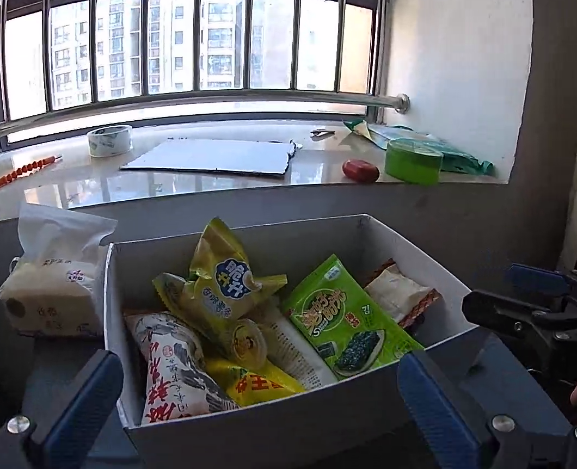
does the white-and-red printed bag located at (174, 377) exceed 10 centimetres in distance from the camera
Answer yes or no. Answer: Yes.
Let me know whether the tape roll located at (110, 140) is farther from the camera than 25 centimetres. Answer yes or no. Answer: Yes.
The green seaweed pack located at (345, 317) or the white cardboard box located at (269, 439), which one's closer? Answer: white cardboard box
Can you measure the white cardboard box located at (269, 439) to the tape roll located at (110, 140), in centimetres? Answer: 61.0
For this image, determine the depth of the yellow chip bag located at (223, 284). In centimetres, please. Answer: 29.7
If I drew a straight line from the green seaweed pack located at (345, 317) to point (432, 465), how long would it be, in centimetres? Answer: 16.7
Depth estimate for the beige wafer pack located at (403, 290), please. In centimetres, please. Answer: 31.6
